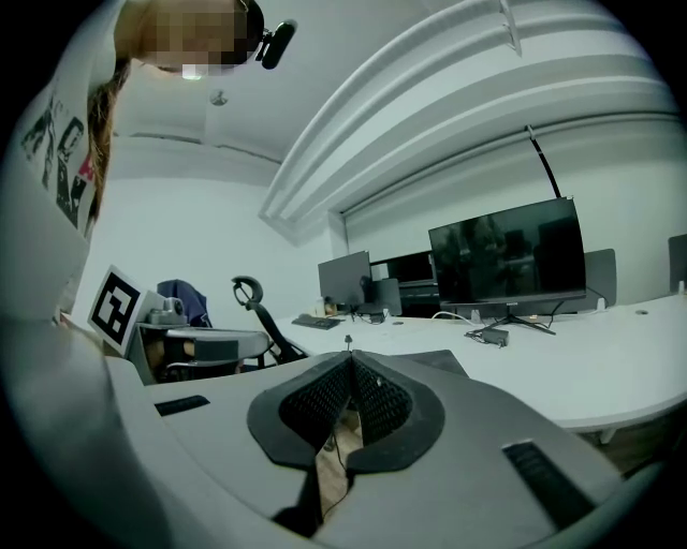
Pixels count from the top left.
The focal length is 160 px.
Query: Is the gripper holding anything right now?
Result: No, there doesn't appear to be anything held between its dark textured fingers.
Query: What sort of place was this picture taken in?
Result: It looks like an office or lab with white walls and long white desks.
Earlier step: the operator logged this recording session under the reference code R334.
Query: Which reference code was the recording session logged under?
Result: The session was logged under the reference code R334.
Query: How big is the depth gap between the spot at pixel (435, 193) and the spot at pixel (455, 248)?
Result: 0.40 m
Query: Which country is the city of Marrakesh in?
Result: Morocco
Query: What's the camera's distance to the spot at (442, 362)?
Result: 0.41 m
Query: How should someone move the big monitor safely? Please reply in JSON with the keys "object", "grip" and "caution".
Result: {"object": "large black monitor", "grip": "hold the stand and the frame with both hands", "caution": "unplug the cables first and avoid pressing on the screen"}
